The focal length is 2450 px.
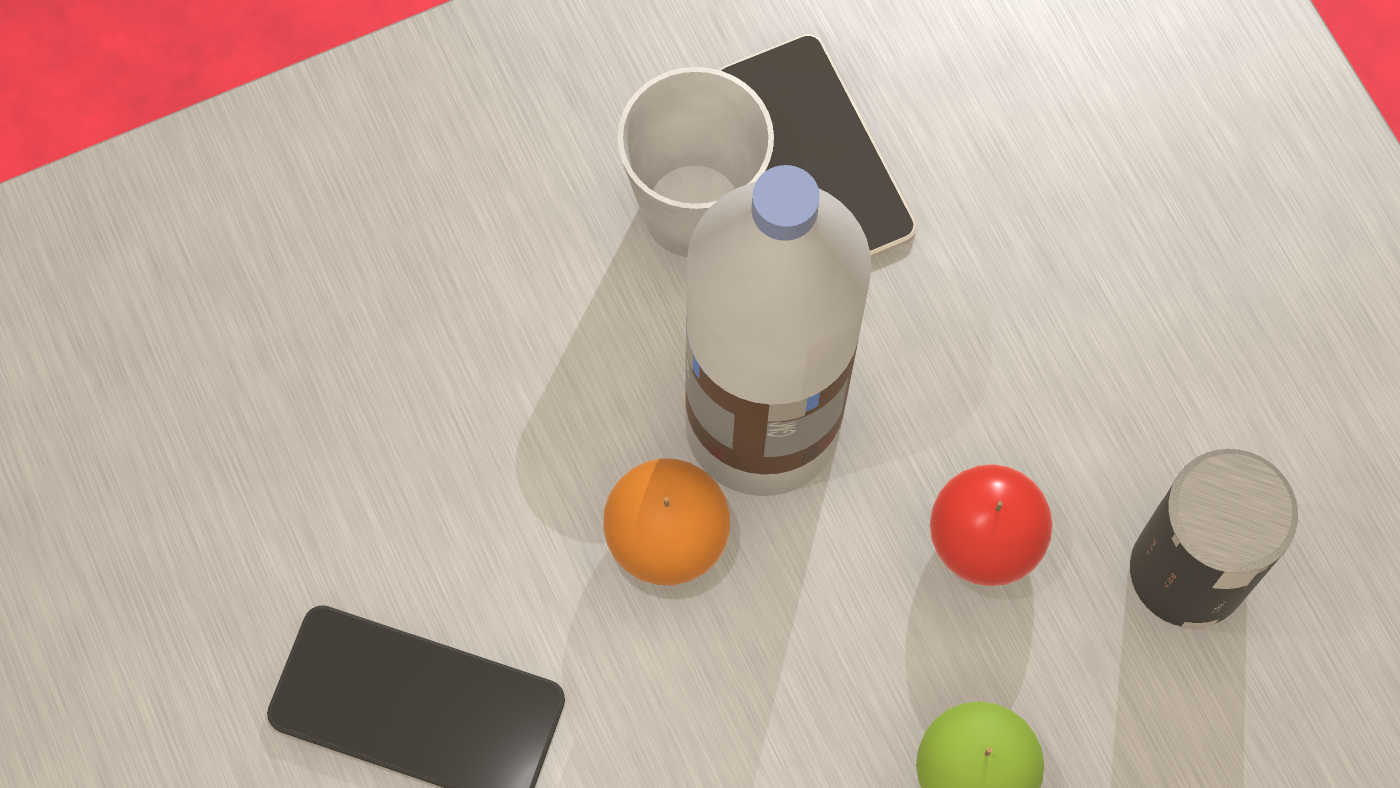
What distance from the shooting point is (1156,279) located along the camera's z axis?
55.79 inches

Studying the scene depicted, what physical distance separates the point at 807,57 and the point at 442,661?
0.420 m

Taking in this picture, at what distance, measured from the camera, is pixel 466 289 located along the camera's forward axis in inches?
55.55

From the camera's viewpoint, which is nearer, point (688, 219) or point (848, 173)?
point (688, 219)

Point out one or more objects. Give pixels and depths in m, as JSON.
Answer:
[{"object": "cup", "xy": [691, 147], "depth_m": 1.417}, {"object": "phone", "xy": [414, 704], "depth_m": 1.321}]

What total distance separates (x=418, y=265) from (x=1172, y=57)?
0.466 metres

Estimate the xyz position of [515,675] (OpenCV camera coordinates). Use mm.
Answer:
(-100, 153, 1327)

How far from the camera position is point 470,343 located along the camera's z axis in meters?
1.400

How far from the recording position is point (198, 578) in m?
1.352

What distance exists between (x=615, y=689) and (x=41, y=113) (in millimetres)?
1342

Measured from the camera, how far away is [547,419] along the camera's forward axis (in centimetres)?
138.5

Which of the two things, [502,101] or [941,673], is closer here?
[941,673]

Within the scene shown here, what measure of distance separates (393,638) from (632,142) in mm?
304

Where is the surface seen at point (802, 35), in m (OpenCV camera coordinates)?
(0.061, -0.214, 1.460)

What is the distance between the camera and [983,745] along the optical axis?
126.2 cm

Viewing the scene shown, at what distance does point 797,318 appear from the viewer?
1.140 metres

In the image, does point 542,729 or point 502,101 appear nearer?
point 542,729

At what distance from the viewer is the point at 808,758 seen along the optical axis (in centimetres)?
132.1
